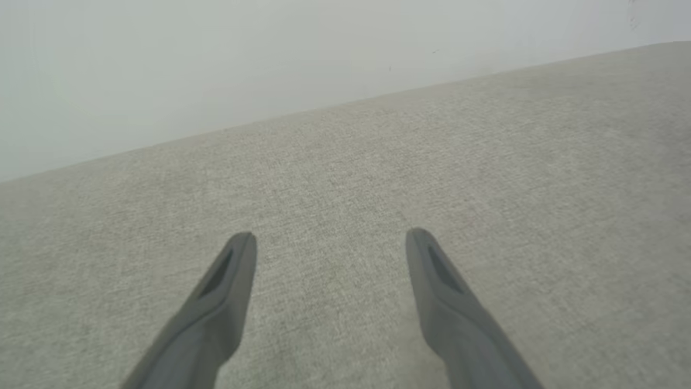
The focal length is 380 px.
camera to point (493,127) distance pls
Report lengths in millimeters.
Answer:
Close to 270 millimeters.
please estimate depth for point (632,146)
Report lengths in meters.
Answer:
0.23 meters.
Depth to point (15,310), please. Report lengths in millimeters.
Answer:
That's 163 millimeters.
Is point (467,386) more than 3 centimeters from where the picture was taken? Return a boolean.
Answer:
True
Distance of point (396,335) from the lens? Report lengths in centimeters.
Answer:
Somewhere near 14 centimeters.
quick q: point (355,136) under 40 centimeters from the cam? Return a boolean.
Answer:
True
